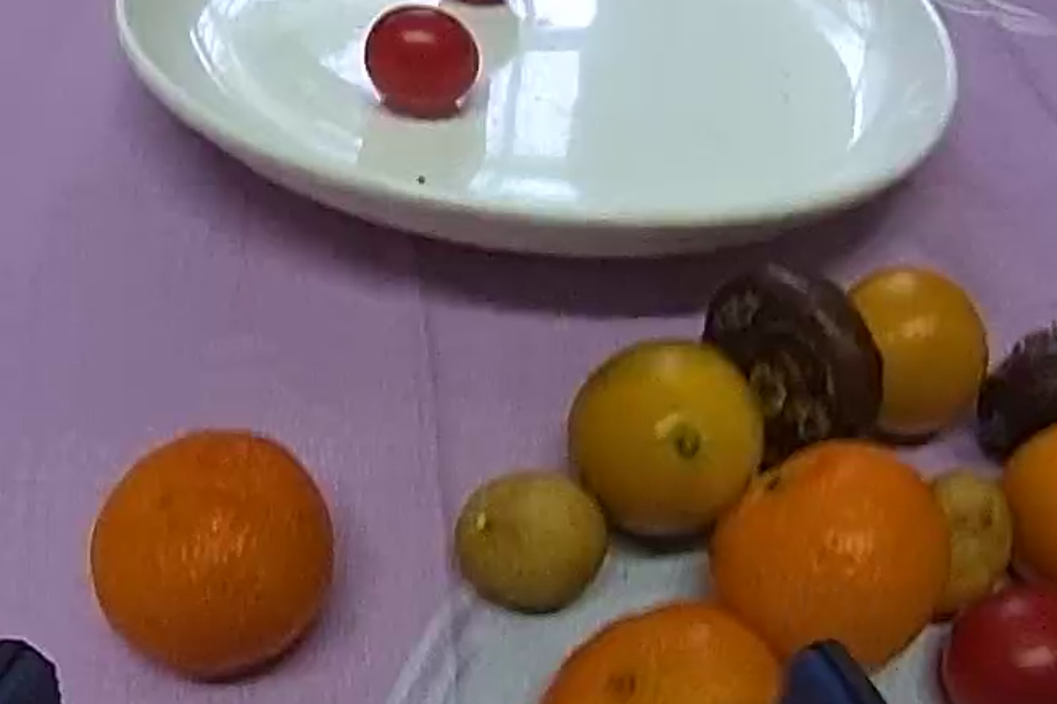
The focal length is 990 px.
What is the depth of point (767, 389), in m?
0.193
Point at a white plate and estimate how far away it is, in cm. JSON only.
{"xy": [704, 60], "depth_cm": 29.4}
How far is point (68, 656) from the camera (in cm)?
17.7
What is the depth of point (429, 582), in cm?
18.9
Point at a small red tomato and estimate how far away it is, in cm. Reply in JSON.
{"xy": [418, 53], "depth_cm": 25.2}
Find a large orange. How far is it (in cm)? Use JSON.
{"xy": [838, 548], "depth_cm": 15.2}
